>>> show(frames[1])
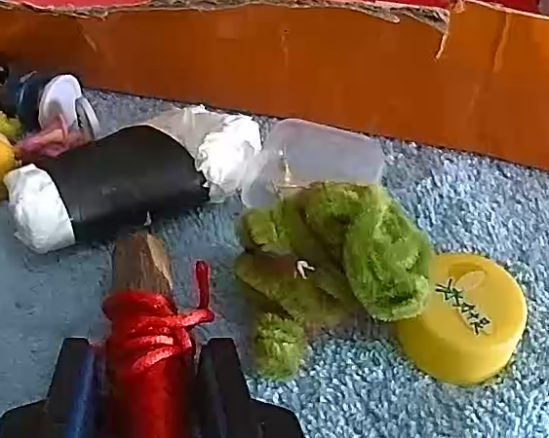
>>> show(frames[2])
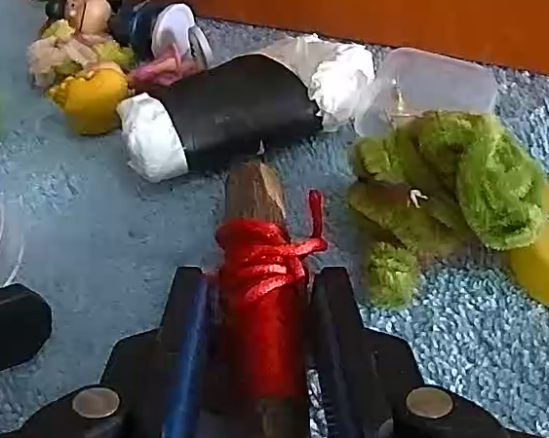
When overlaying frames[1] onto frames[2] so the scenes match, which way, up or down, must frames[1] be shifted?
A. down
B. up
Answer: B.
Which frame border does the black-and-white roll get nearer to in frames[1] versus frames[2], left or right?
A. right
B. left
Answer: B.
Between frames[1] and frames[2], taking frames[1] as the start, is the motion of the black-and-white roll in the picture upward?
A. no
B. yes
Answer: B.
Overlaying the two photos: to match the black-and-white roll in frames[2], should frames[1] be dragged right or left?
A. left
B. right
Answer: B.
